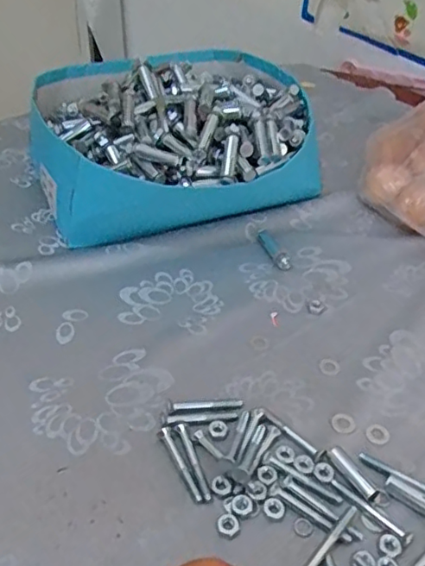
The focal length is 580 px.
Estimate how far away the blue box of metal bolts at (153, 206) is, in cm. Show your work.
Endpoints: (34, 166), (312, 110)
Real span ≈ 30.1 cm
Apparent span = √((312 − 34)² + (166 − 110)²) = 284 px
Distance = focal length × real span ÷ apparent span = 580 × 30.1 ÷ 284 = 61.5 cm
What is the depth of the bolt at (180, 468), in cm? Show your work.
Endpoints: (161, 427), (198, 503)
Real span ≈ 5.5 cm
Apparent span = √((198 − 161)² + (503 − 427)²) = 85 px
Distance = focal length × real span ÷ apparent span = 580 × 5.5 ÷ 85 = 37.5 cm
